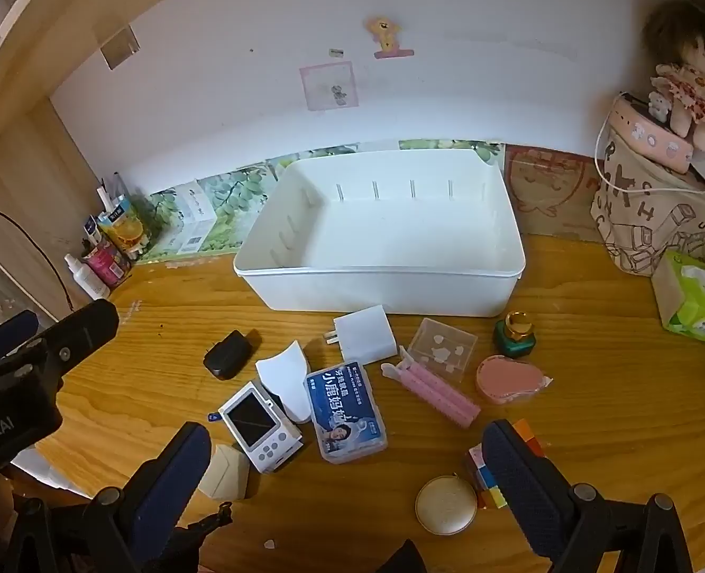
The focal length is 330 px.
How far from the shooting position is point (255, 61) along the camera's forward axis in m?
0.368

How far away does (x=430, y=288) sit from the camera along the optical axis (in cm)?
31.7

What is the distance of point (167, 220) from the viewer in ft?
2.094

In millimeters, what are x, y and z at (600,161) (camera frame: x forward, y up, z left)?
(369, 209, -378)

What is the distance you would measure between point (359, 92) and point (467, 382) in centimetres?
39.1

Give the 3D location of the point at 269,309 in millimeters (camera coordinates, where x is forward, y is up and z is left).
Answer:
(424, -30, 110)

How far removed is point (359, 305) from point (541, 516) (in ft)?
1.035

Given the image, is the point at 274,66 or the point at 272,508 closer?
the point at 272,508

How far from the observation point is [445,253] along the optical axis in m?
0.426

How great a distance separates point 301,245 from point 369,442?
0.318m

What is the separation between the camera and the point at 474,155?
42.8 cm

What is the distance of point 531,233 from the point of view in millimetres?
422

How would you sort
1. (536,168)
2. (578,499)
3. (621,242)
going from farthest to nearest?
(536,168) > (621,242) > (578,499)

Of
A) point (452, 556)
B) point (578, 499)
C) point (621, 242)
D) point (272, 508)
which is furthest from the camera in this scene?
point (621, 242)

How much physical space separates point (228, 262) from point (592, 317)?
0.540 m

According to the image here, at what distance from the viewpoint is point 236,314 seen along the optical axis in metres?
0.435

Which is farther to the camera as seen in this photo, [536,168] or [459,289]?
[536,168]

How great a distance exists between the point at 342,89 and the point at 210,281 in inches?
13.99

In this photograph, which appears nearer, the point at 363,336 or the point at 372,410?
the point at 372,410

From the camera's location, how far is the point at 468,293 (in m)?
0.313

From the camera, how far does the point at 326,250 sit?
473mm

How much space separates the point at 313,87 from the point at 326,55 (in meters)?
0.053

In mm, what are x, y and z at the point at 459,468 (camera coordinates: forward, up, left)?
(253, -163, -100)
